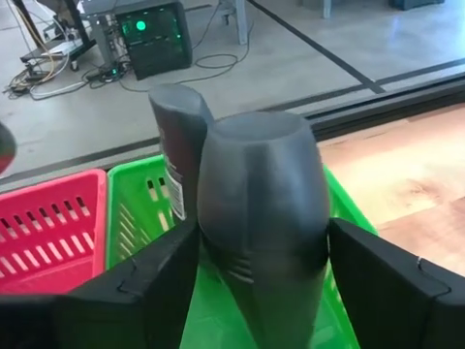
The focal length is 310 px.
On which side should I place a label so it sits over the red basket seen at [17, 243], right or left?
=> Left
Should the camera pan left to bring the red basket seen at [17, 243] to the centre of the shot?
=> Yes
